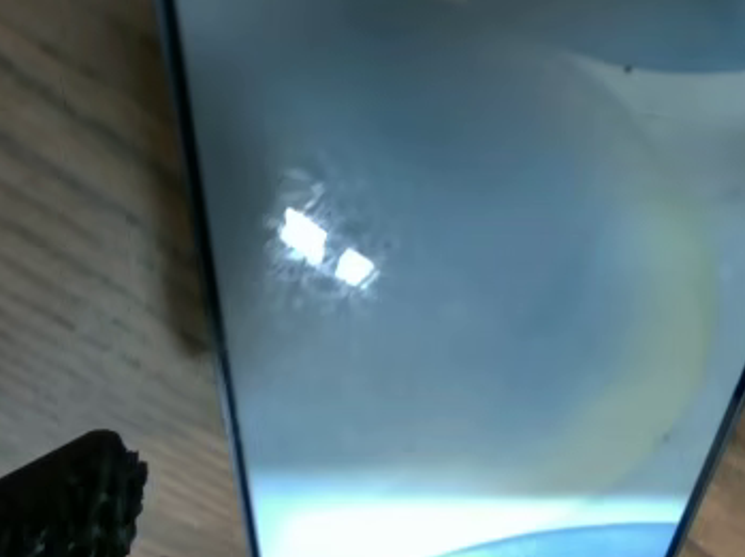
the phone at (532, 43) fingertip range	2.3 inches
